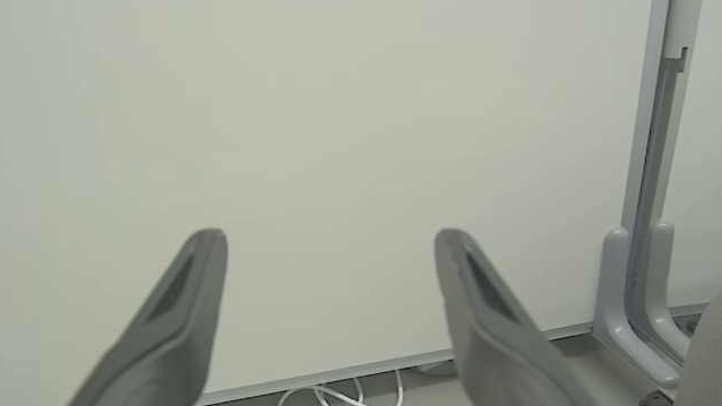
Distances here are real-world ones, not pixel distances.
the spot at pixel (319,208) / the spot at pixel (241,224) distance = 4.0in
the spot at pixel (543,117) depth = 29.6in
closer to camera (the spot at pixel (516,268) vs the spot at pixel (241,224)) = The spot at pixel (241,224)
